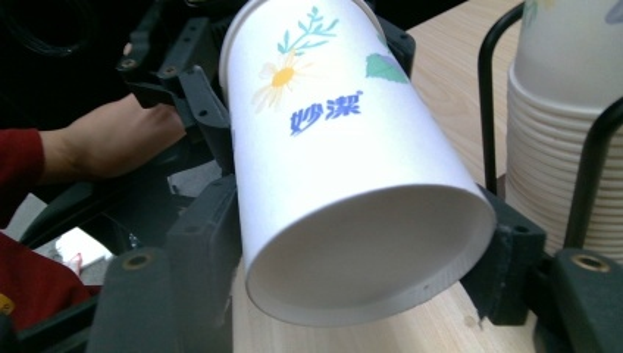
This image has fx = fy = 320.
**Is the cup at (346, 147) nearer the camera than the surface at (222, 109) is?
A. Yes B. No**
A.

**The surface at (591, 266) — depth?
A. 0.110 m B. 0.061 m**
B.

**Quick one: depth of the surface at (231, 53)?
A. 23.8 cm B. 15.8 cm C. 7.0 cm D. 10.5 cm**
D.

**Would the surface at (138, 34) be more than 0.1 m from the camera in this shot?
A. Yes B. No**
A.

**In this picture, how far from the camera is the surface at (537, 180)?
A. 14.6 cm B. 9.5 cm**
A.

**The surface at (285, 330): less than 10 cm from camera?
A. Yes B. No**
B.

